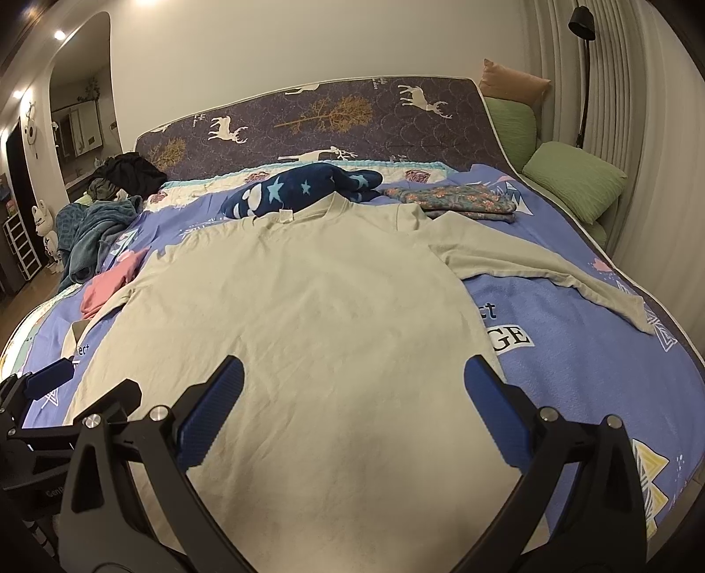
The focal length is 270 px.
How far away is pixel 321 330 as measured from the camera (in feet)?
0.798

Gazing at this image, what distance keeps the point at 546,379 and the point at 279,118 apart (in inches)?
52.99

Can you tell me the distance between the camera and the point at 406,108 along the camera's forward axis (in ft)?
3.472

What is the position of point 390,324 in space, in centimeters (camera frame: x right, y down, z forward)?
(3.3, 4.1, 24.1)

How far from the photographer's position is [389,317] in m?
0.248

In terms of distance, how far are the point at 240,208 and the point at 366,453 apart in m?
0.608

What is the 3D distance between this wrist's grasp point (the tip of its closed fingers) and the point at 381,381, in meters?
0.081

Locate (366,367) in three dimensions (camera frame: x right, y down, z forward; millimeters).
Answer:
(11, 70, 207)

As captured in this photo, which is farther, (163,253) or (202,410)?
(163,253)

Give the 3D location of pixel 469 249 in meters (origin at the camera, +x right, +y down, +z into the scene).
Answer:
(0.145, -0.037, 0.314)

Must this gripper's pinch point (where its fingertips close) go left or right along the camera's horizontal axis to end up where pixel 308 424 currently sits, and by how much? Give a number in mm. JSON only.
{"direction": "left", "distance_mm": 33}

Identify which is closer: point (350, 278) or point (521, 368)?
point (521, 368)

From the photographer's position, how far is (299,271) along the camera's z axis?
0.322 meters

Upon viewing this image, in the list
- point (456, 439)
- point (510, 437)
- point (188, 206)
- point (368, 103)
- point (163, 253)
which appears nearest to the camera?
point (510, 437)

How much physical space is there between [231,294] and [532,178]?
52.33 inches

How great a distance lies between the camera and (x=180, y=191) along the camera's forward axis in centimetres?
94.1

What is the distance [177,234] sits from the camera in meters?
0.515

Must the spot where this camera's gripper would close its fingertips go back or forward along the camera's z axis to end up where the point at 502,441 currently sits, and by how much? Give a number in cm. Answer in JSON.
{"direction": "back", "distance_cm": 6.2}

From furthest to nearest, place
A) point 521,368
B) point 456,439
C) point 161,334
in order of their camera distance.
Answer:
point 161,334 > point 521,368 > point 456,439

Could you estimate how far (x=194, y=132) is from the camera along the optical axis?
43.18 inches

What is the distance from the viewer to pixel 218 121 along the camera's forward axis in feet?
3.607

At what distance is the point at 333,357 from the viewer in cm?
21.7

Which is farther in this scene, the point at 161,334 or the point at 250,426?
the point at 161,334

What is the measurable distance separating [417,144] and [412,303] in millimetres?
1001

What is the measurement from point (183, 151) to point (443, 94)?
134.9 cm

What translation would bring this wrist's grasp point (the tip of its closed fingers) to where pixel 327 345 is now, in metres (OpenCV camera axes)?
(-0.023, 0.020, 0.099)

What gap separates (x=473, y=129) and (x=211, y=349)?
51.47 inches
